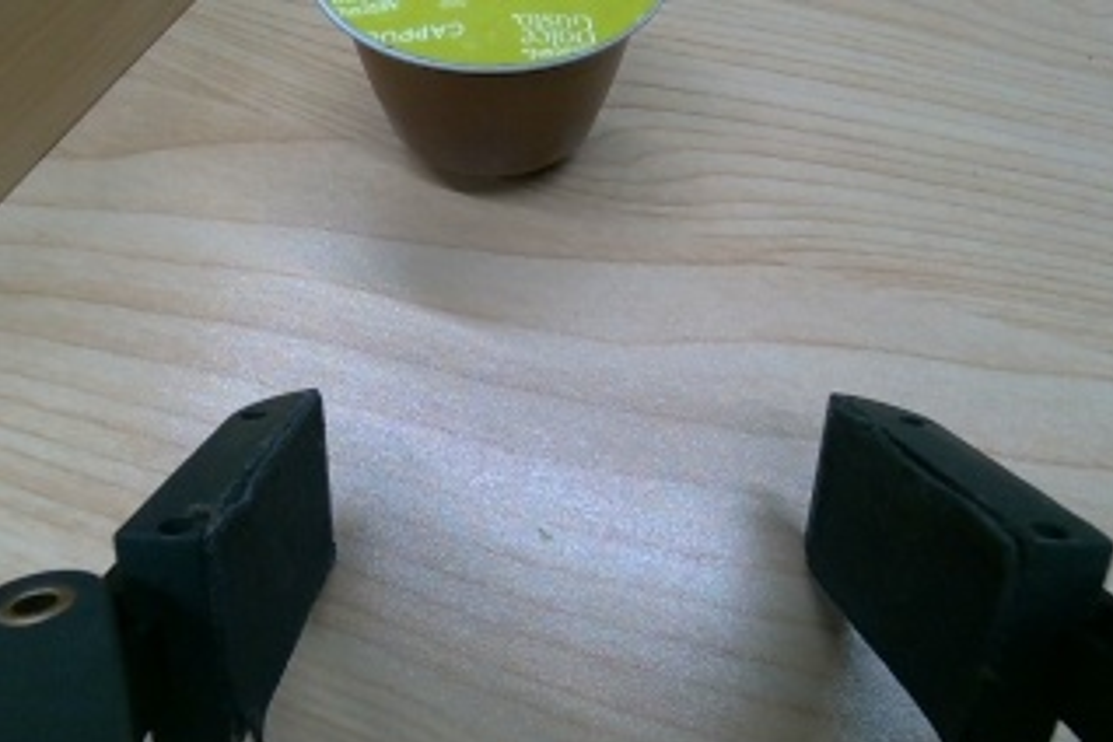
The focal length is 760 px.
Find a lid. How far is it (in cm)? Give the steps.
Location: (491, 36)
Edge pixels: (355, 36), (624, 36)
Apparent size = 624 - 355 = 269 px
True size ≈ 3.6 cm
Distance from the camera = focal length * true size / apparent size = 760 * 3.6 / 269 = 10.2 cm
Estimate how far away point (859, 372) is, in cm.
11.9
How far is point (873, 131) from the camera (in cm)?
14.4
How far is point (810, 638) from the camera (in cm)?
9.9
